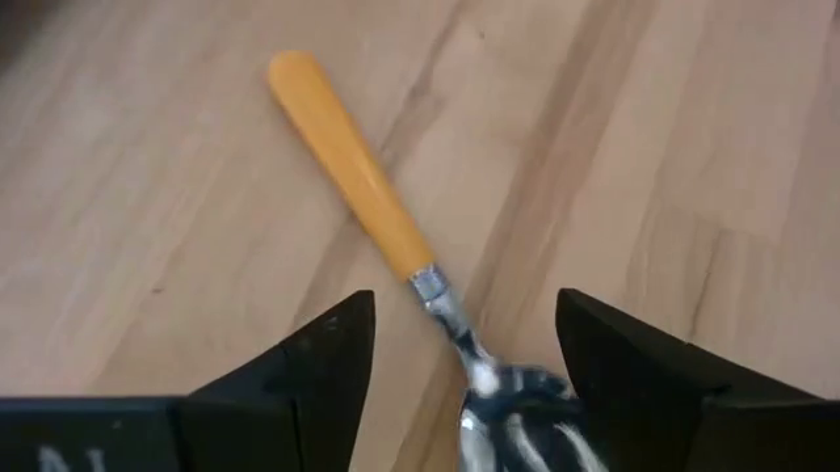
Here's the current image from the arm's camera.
The spoon sits on which side of the fingers, left or right?
=> Right.
What vertical correction in the tool frame aligns the tool tip with the spoon? In metres, please.
=> Down: 0.038 meters.
